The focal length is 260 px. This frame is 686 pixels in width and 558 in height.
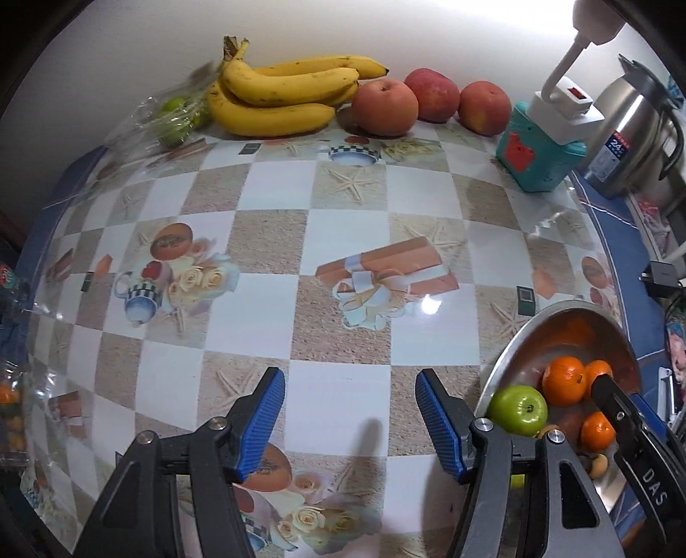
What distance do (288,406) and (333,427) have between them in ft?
0.105

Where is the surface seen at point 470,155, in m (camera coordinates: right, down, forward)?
(0.142, -0.169, 0.246)

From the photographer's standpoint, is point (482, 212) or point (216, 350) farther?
point (482, 212)

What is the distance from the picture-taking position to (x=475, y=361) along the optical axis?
0.170m

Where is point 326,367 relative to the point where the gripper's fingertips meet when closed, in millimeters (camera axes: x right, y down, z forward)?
(-14, 8, 39)

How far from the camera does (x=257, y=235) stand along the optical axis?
0.204 metres

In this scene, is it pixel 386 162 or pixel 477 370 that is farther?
pixel 386 162

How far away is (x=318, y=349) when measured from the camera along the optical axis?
0.173m

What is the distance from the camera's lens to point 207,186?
0.223 m

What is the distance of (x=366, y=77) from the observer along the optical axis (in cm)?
22.6

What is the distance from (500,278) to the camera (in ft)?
0.625

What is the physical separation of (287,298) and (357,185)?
120 millimetres

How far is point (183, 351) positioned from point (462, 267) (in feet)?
0.742

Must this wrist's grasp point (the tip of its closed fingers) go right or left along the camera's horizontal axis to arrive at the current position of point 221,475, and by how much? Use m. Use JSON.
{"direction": "left", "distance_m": 0.030}

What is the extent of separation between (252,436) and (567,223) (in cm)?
35.2

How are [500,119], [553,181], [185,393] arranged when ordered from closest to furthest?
[185,393], [553,181], [500,119]

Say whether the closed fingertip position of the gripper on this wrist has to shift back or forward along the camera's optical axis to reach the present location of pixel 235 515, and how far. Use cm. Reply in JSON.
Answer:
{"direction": "back", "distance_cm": 9.2}

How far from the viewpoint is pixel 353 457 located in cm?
14.9

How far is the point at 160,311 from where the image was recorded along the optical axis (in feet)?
0.592

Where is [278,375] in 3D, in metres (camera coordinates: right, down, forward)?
(-0.028, 0.030, 0.103)

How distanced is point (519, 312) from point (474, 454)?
0.162 metres

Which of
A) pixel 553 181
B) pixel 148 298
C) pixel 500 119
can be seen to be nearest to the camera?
pixel 148 298

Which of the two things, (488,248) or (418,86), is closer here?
(488,248)

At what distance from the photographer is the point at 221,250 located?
200 mm

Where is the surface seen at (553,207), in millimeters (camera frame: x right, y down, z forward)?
(246, -113, 228)

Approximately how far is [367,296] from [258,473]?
147mm

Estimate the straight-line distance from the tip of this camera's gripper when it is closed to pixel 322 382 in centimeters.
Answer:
4.3
